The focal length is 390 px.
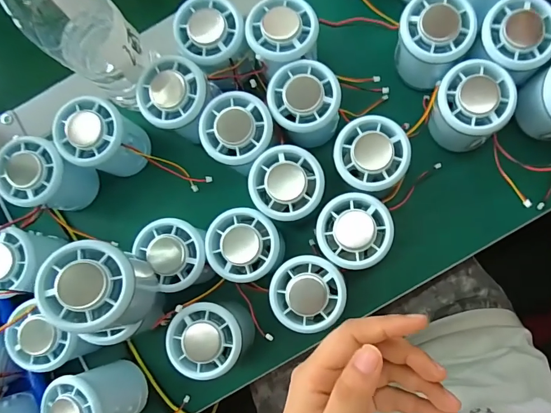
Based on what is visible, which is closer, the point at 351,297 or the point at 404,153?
the point at 404,153

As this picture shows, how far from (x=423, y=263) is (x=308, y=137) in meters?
0.153

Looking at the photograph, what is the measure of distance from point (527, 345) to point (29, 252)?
496 millimetres

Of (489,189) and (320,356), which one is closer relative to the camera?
(320,356)

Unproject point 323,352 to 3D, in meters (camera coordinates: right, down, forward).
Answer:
(0.029, 0.087, 0.223)

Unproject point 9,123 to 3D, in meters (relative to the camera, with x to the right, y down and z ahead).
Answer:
(-0.250, -0.076, 0.421)

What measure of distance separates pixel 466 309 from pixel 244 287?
28.3 centimetres

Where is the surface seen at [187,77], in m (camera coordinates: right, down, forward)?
(-0.066, -0.098, 0.327)

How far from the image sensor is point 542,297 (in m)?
0.825

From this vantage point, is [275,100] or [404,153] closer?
[404,153]

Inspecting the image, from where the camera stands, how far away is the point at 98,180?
15.77 inches

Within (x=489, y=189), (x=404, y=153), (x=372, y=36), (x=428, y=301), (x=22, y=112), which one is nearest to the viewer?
(x=404, y=153)

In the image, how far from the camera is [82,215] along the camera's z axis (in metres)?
0.397

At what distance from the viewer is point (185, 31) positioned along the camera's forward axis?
1.127 ft

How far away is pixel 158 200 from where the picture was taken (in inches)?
15.39

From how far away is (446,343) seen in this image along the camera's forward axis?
1.361 feet

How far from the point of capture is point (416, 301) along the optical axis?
1.556 ft

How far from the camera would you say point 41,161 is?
0.345 meters

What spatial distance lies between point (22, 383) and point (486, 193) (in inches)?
17.73

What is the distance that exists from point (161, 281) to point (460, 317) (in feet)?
1.100

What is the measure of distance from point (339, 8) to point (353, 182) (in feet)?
0.618

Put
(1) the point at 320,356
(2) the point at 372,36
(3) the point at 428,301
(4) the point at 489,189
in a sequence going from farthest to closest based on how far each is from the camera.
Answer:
(3) the point at 428,301 > (2) the point at 372,36 > (4) the point at 489,189 > (1) the point at 320,356

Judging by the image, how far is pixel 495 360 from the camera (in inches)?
15.18
